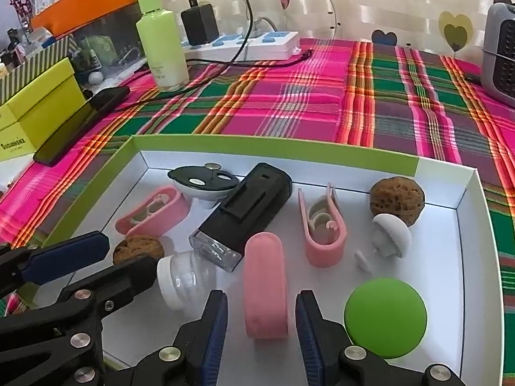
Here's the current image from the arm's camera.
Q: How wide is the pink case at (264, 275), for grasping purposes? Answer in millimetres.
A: Around 18 mm across.
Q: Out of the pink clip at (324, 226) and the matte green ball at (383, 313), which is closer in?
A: Should be the matte green ball.
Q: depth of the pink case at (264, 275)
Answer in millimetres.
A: The pink case at (264, 275) sits about 122 mm away.
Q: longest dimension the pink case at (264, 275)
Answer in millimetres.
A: It's 48 mm long.
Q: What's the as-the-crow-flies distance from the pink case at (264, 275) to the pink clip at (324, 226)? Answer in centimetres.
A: About 4.4 cm, straight-line.
